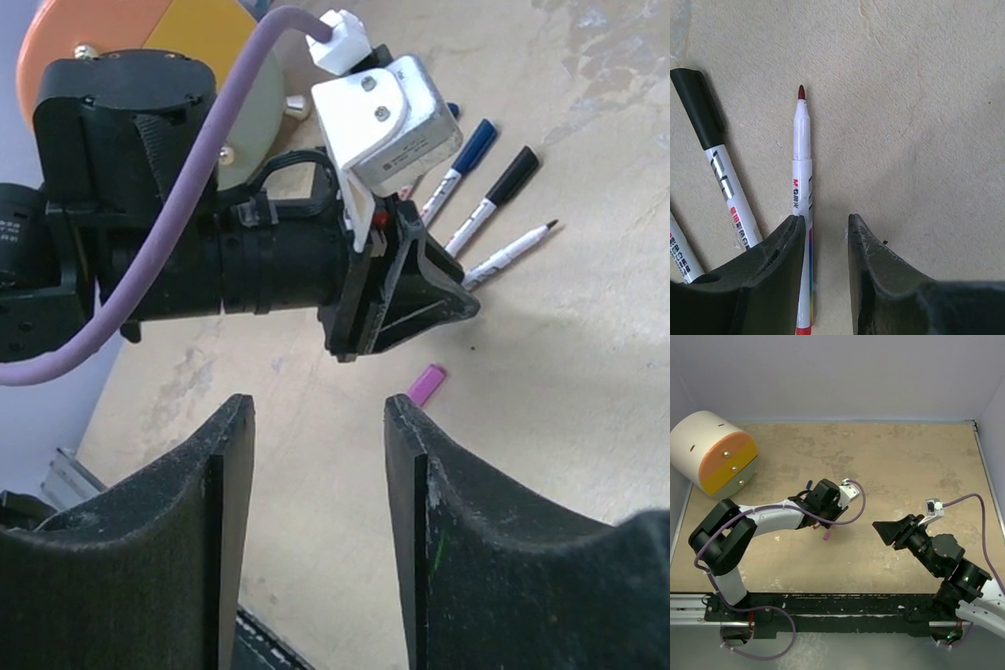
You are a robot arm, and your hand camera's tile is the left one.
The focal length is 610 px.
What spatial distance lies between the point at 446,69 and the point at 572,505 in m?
0.37

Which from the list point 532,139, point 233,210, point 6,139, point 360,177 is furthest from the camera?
point 6,139

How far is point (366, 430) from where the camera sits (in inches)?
16.36

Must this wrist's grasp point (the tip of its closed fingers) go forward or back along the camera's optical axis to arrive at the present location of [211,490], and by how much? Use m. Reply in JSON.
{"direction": "back", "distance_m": 0.060}

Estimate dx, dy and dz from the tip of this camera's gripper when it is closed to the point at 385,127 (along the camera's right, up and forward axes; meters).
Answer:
(0.023, 0.095, 0.076)

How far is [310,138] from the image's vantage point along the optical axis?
61.7cm

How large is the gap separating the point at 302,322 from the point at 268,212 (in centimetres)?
23.6

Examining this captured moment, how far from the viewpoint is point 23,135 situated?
0.71m

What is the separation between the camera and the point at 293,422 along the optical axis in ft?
1.55

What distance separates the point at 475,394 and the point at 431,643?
0.949 feet

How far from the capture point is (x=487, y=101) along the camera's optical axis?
453mm

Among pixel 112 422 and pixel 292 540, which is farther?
pixel 112 422

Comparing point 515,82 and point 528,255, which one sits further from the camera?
point 515,82

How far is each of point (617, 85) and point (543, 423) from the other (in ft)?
0.71

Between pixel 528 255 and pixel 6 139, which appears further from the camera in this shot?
pixel 6 139

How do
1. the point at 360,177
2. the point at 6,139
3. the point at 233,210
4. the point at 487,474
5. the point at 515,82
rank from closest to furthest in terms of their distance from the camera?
the point at 487,474 → the point at 360,177 → the point at 233,210 → the point at 515,82 → the point at 6,139

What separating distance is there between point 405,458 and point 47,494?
75.8 cm

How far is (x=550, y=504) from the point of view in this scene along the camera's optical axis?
8.2 centimetres

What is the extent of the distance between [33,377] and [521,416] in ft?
0.81

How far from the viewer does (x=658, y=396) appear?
28.9cm

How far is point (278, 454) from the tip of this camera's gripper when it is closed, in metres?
0.33

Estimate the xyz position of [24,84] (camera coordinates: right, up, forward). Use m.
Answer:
(-0.276, 0.222, 0.528)

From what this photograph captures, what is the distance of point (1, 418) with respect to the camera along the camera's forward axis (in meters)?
0.73

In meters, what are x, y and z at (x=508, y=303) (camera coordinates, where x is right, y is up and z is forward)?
(0.106, 0.019, 0.370)

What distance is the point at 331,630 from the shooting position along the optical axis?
0.37m

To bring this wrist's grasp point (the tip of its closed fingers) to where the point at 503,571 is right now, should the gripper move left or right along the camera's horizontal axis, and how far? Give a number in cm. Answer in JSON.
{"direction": "right", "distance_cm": 1.8}

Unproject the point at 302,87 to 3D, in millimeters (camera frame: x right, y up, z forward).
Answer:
(-37, 276, 674)
